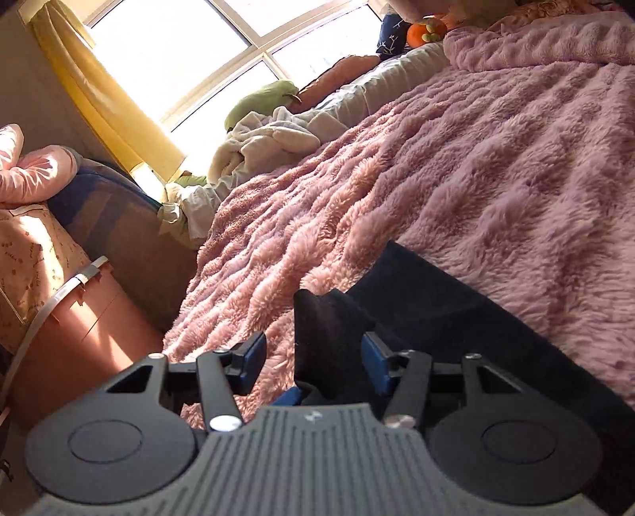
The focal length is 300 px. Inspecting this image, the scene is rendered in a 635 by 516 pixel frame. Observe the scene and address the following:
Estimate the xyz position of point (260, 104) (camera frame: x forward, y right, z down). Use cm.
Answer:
(115.3, -23.4, -71.4)

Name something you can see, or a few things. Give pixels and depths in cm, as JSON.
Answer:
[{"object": "blanket", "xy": [496, 159], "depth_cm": 23.5}, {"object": "pants", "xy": [429, 302], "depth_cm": 17.7}]

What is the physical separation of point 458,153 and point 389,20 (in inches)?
54.69

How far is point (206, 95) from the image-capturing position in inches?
59.13

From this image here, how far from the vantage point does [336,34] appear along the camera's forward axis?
1.565m

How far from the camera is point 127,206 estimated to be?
850 millimetres

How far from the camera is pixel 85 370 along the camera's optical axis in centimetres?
54.1

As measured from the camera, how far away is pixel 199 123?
62.19 inches

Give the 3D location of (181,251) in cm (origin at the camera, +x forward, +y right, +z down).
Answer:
(92.5, -44.3, -5.3)

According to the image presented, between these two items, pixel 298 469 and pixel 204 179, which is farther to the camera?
pixel 204 179

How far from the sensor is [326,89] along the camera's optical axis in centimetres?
124.9

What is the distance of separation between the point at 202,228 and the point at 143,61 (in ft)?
4.806

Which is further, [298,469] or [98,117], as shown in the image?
[98,117]

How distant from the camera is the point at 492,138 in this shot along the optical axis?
265 mm

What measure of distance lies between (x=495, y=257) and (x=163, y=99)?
1943 millimetres

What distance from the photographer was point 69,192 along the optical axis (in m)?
0.728

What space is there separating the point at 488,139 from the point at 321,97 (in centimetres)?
119.6

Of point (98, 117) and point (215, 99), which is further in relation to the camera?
point (215, 99)
